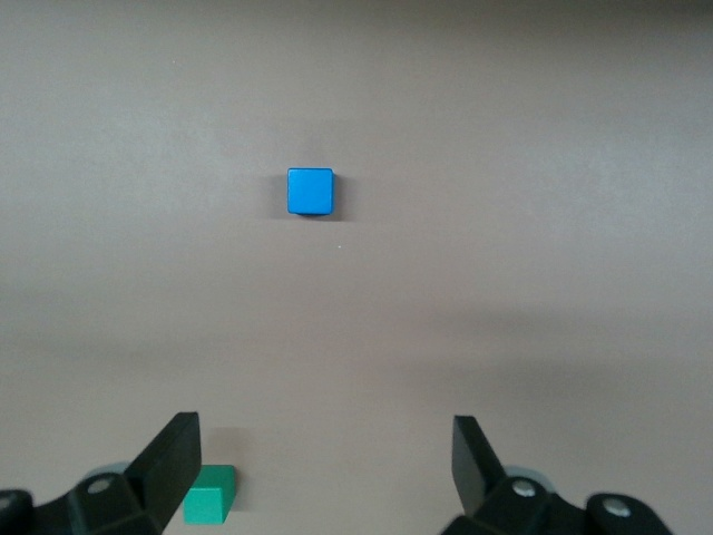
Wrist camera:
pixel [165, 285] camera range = 535 mm
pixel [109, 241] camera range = 528 mm
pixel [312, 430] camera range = 562 mm
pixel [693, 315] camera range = 547 mm
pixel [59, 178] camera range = 517 mm
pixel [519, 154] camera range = 520 mm
